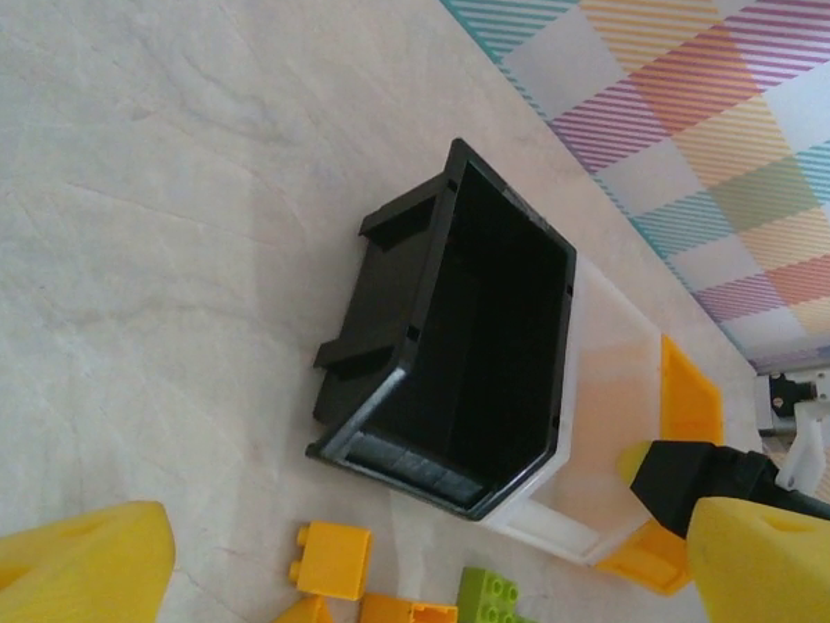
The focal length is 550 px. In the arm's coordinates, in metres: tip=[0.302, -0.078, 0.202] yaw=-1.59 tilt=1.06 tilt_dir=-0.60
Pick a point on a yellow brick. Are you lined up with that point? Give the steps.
Yellow brick: at (331, 559)
Spot straight below the gripper: (102, 529)
Gap right in the image ≈ 0.094 m
Gap up in the image ≈ -0.013 m
Image right, in the arm's axes = (cos(yaw), sin(yaw)) = (cos(-1.59), sin(-1.59)) = (-0.019, -1.000)
Image up, in the arm's axes = (-sin(yaw), cos(yaw)) = (1.000, -0.019)
Move = gap right · image right + gap up · image up = 0.094 · (-0.019, -1.000) + (-0.013) · (1.000, -0.019) = (-0.015, -0.094) m
Target = tip + move = (0.302, -0.078) + (-0.015, -0.094) = (0.287, -0.172) m
Length of the move = √((-0.015)² + (-0.094)²) = 0.095 m
Lined up (within 0.02 m)? 0.095 ≥ 0.02, so no
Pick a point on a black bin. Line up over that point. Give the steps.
Black bin: at (391, 279)
Spot straight below the gripper: (102, 529)
Gap right in the image ≈ 0.095 m
Gap up in the image ≈ 0.119 m
Image right, in the arm's axes = (cos(yaw), sin(yaw)) = (cos(-1.59), sin(-1.59)) = (-0.019, -1.000)
Image up, in the arm's axes = (-sin(yaw), cos(yaw)) = (1.000, -0.019)
Move = gap right · image right + gap up · image up = 0.095 · (-0.019, -1.000) + 0.119 · (1.000, -0.019) = (0.117, -0.097) m
Target = tip + move = (0.302, -0.078) + (0.117, -0.097) = (0.419, -0.175) m
Length of the move = √(0.117² + (-0.097)²) = 0.152 m
Lined up to begin with (within 0.02 m)? 0.152 ≥ 0.02, so no
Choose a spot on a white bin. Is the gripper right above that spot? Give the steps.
White bin: at (606, 404)
Spot straight below the gripper: (102, 529)
Gap right in the image ≈ 0.306 m
Gap up in the image ≈ 0.086 m
Image right, in the arm's axes = (cos(yaw), sin(yaw)) = (cos(-1.59), sin(-1.59)) = (-0.019, -1.000)
Image up, in the arm's axes = (-sin(yaw), cos(yaw)) = (1.000, -0.019)
Move = gap right · image right + gap up · image up = 0.306 · (-0.019, -1.000) + 0.086 · (1.000, -0.019) = (0.080, -0.308) m
Target = tip + move = (0.302, -0.078) + (0.080, -0.308) = (0.382, -0.386) m
Length of the move = √(0.080² + (-0.308)²) = 0.318 m
Lined up (within 0.02 m)? 0.318 ≥ 0.02, so no
